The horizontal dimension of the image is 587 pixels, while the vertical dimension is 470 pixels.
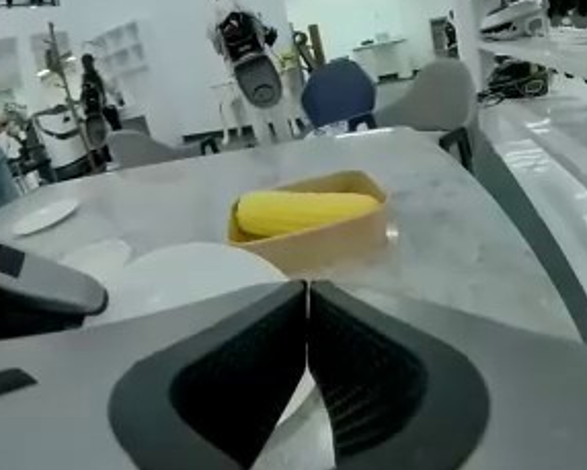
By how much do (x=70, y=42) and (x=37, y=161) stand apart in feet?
6.39

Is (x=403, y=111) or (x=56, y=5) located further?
(x=56, y=5)

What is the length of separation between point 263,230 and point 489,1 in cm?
239.6

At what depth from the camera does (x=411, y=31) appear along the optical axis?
4223 mm

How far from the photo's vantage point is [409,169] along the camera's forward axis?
0.42 metres

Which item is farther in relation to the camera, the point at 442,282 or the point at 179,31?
the point at 179,31

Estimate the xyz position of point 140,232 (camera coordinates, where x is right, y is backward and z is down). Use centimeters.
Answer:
(-22.9, -45.4, 0.6)

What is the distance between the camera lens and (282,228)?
31.9 cm

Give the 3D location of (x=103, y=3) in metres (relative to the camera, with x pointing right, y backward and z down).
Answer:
(-2.796, -3.125, -3.009)

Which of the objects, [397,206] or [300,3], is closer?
[397,206]

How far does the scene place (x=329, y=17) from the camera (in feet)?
14.30

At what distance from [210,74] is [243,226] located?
12.577 feet

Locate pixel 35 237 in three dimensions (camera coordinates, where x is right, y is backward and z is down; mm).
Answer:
(-490, -516, 36)

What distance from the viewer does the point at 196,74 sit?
3.49m

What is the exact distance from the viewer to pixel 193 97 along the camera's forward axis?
3666 millimetres

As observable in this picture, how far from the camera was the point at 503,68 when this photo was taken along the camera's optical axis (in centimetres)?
168.9

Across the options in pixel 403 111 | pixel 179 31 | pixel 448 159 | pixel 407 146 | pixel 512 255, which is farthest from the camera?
pixel 179 31

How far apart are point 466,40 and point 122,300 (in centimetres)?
252.6

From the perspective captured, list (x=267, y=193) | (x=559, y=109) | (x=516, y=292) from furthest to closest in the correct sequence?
(x=559, y=109) > (x=267, y=193) > (x=516, y=292)

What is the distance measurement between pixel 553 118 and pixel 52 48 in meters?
3.49

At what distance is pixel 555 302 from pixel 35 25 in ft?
19.61

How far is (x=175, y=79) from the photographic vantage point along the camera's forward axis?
3.56m

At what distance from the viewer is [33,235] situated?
527 mm
